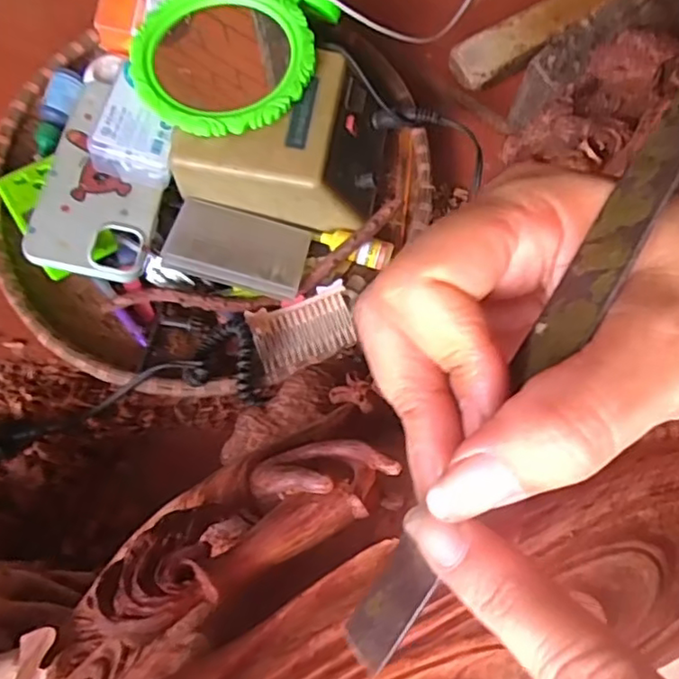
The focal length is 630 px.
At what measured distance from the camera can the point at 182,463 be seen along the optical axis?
451 mm

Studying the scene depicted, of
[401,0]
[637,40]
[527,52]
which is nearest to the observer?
[637,40]

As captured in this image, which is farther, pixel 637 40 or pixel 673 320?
pixel 637 40

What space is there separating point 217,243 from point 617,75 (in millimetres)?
292

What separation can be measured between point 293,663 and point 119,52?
19.20 inches

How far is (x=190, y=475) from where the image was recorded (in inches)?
17.84

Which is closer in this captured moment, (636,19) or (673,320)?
(673,320)

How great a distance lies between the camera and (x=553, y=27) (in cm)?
51.9

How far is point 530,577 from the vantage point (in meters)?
0.12

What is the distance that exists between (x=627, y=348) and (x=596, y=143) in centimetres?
26.6

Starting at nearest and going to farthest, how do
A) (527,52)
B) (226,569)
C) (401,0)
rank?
(226,569) → (527,52) → (401,0)

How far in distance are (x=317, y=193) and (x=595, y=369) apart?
337 mm

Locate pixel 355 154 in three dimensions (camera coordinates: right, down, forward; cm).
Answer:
(1.2, -13.7, 46.3)

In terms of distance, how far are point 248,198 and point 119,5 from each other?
0.19 meters

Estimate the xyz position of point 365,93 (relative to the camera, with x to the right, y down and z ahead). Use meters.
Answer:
(0.019, -0.183, 0.467)

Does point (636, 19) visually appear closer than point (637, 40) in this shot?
No

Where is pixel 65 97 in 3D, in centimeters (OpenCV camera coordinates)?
(-21.6, -19.1, 49.4)

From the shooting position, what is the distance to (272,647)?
0.16 m

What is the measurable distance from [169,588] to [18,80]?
51.9cm

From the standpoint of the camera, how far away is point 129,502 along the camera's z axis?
44.3cm

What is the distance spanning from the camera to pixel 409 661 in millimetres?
157

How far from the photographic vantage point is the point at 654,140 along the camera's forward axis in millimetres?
136

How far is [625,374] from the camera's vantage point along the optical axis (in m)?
0.12
